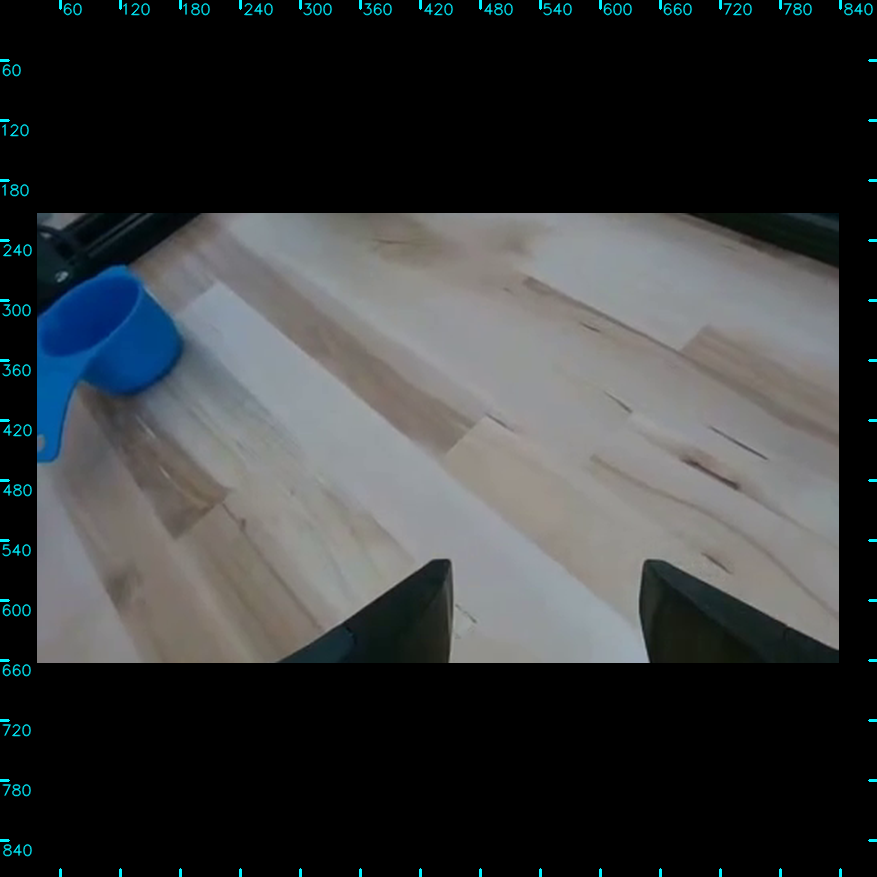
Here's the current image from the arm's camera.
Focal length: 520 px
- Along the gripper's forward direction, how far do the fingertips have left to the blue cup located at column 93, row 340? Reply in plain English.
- The forward offset of the blue cup located at column 93, row 340 from the gripper's fingertips along the approach axis is 26.6 cm.
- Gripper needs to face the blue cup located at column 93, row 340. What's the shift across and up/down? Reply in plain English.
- The alignment correction needed for the blue cup located at column 93, row 340 in the tool frame is 28.6 cm left and 3.3 cm up.
